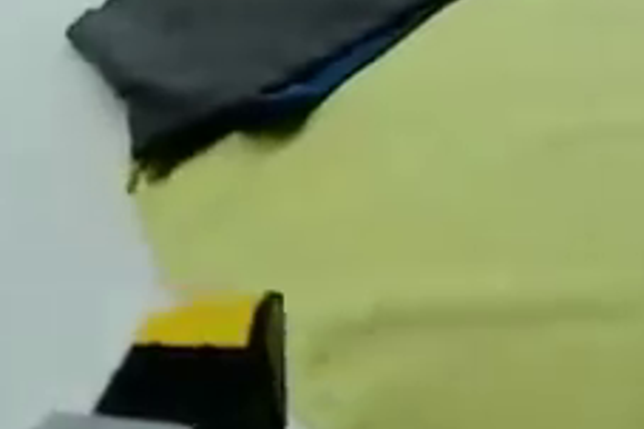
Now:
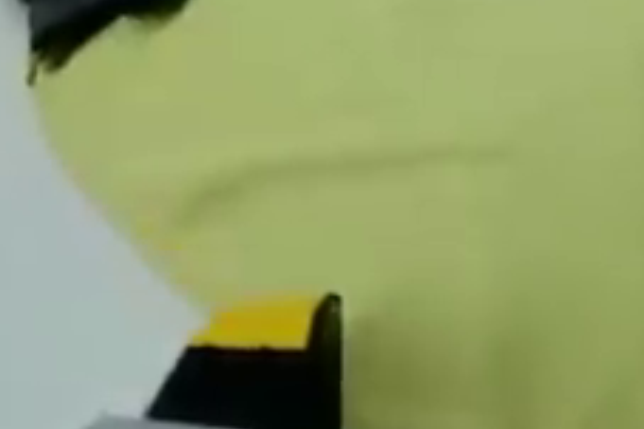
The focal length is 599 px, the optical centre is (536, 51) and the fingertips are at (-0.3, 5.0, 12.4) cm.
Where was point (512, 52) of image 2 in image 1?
out of view
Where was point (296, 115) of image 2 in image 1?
[429, 263]
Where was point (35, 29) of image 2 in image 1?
[136, 136]
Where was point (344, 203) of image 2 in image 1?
[481, 356]
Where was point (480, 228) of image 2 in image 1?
[616, 384]
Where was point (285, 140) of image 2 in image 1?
[418, 289]
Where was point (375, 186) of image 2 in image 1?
[512, 340]
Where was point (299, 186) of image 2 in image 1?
[434, 337]
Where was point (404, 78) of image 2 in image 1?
[539, 228]
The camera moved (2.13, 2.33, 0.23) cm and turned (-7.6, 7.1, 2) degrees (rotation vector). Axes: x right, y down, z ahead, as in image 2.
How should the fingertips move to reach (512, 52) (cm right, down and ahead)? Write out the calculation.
Match in image 1: out of view, so can't triangulate
Estimated depth ≈ 19.6 cm
Right of the camera = (x - centre x) · depth / focal length = (512 - 536) · 19.6 / 599 = -0.8 cm
Down from the camera = (y - centre y) · depth / focal length = (52 - 51) · 19.6 / 599 = 0.0 cm
Offset = (right, down, depth) - fingertips = (-0.8, 0.0, 19.6) - (-0.3, 5.0, 12.4) = (-0.5, -5.0, 7.2) cm
Would the fingertips close on that exact spot? no
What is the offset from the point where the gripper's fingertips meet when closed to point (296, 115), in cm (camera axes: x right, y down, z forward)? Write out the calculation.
Match in image 1: (429, 263)
Lens distortion: too large to triangulate
Estimated depth ≈ 17.5 cm
Right of the camera ≈ -7.5 cm
Down from the camera ≈ 2.0 cm
Offset = (right, down, depth) - fingertips = (-7.5, 2.0, 17.5) - (-0.3, 5.0, 12.4) = (-7.2, -3.0, 5.1) cm
Would the fingertips close on that exact spot? no
